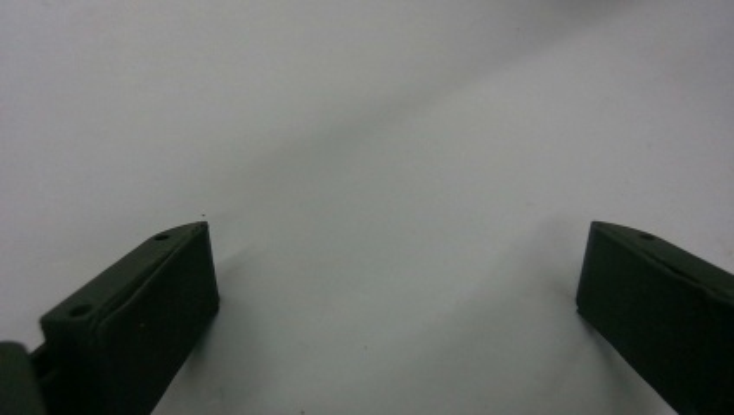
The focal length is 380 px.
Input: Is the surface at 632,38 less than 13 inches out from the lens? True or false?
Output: True.
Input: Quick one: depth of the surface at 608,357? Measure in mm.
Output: It's roughly 96 millimetres from the lens.
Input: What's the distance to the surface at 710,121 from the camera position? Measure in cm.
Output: 13.3 centimetres.
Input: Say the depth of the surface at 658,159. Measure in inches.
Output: Looks like 4.9 inches.
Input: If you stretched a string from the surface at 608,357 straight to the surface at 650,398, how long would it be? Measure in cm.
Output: Straight line: 1.1 centimetres.
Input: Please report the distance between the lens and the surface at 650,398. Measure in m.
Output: I'd say 0.089 metres.
